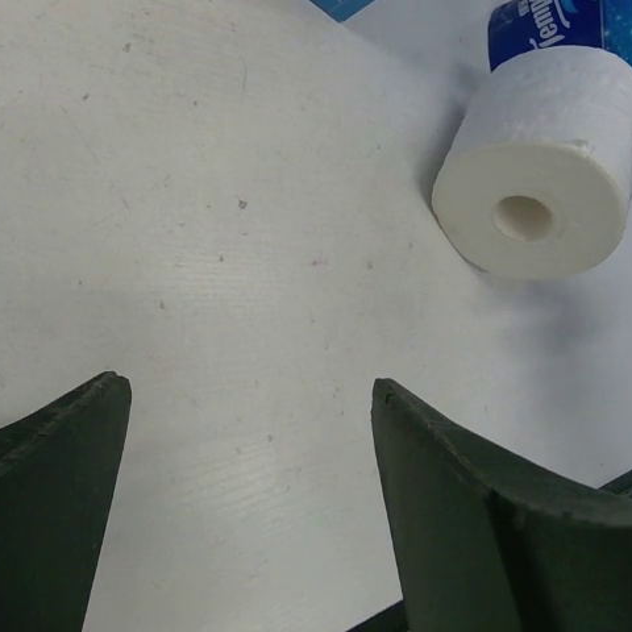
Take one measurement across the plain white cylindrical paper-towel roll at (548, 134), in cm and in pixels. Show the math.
Physical span: about 14.1 cm
Endpoints: (511, 276), (571, 47)
Span in the image = sqrt((571 - 511)^2 + (276 - 47)^2) = 237 px
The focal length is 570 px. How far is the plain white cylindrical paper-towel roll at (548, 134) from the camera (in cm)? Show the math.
Depth = focal length * physical span / span in the image = 570 * 14.1 / 237 = 33.9 cm
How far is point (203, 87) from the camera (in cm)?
27.2
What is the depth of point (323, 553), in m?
0.289
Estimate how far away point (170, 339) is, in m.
0.247
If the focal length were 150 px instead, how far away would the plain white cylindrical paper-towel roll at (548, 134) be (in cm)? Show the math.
Depth = focal length * physical span / span in the image = 150 * 14.1 / 237 = 8.9 cm
